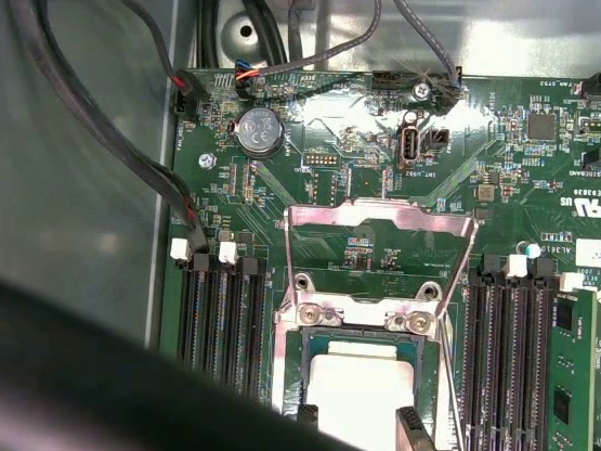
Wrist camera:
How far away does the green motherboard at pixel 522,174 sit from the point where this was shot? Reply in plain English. The z-distance from the camera to the green motherboard at pixel 522,174 is 7.2 in.
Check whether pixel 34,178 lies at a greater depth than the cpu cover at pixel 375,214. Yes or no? No.
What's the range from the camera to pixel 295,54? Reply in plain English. Measured from the camera, pixel 295,54 is 8.3 in away.
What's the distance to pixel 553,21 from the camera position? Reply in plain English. Pixel 553,21 has a depth from the camera of 7.7 in.
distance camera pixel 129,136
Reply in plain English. Looking through the camera, pixel 129,136 is about 6.5 in away.
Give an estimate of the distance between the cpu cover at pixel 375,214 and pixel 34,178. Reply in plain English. Pixel 34,178 lies at a distance from the cpu cover at pixel 375,214 of about 5.0 in.
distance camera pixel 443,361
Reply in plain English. Pixel 443,361 appears at a camera distance of 7.1 in.
